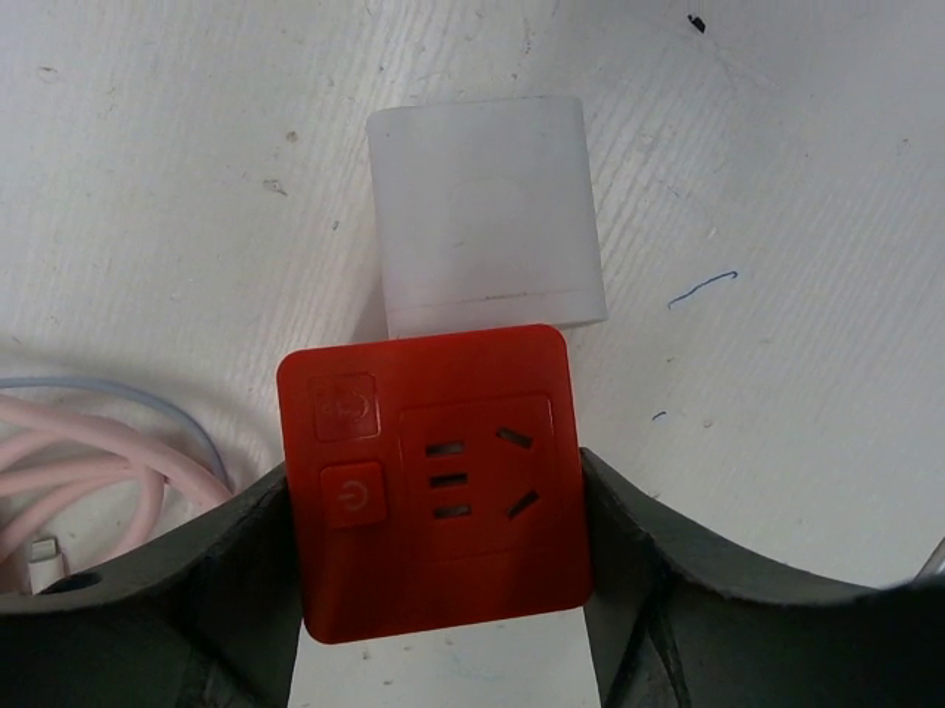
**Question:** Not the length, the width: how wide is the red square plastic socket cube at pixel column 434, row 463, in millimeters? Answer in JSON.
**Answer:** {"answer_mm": 56}

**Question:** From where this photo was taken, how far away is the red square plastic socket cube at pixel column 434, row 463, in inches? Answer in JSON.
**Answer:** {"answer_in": 4.4}

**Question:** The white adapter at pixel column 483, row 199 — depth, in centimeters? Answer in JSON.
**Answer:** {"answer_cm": 13.7}

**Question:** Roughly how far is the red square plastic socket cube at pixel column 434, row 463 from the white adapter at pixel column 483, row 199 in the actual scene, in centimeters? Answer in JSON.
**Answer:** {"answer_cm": 6.4}

